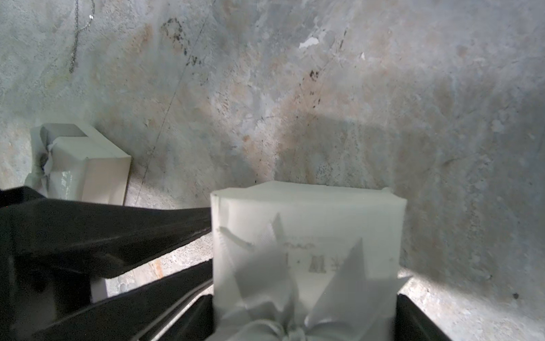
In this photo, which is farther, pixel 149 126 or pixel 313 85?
pixel 149 126

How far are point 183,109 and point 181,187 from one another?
2.20 inches

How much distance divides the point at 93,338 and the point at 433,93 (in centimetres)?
16.8

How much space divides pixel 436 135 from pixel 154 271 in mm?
238

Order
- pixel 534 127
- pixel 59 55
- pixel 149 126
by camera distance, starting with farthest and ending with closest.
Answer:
pixel 59 55, pixel 149 126, pixel 534 127

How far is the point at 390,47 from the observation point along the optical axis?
0.365 ft

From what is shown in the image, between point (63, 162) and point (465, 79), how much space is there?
10.38 inches

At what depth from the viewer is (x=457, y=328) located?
10.6 centimetres

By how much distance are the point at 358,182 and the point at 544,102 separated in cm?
8.4

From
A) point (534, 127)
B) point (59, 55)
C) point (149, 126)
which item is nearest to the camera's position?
point (534, 127)

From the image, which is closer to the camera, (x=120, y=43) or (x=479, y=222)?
(x=479, y=222)

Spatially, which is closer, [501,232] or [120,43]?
[501,232]

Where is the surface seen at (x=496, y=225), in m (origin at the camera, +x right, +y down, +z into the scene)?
(0.105, 0.024, 0.096)

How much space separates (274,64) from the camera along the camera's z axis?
0.142 metres

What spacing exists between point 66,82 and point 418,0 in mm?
307

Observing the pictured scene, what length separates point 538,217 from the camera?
88mm

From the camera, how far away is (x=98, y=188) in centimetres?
19.7

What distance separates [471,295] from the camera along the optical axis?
10.2 cm

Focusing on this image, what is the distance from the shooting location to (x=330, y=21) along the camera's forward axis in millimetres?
124

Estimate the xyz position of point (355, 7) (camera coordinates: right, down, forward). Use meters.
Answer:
(0.044, -0.079, 0.118)

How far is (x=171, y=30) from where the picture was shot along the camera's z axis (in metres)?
0.179

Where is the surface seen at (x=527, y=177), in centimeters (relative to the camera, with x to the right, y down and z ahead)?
(11.3, 0.3, 8.9)

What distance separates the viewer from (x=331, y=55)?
4.95 inches
